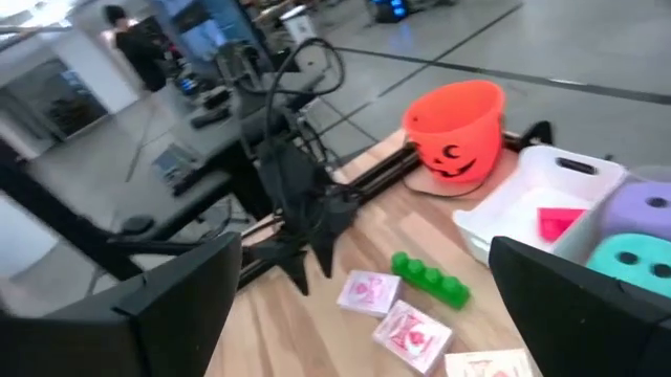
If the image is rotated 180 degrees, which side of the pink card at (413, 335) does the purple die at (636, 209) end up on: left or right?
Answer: Left.
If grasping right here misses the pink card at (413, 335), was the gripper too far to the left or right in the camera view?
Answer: Left.
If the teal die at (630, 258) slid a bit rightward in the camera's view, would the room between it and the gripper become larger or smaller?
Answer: Larger.
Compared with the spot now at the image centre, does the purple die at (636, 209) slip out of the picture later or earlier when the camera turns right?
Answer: Later.
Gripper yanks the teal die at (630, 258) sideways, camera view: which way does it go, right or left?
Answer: Left.
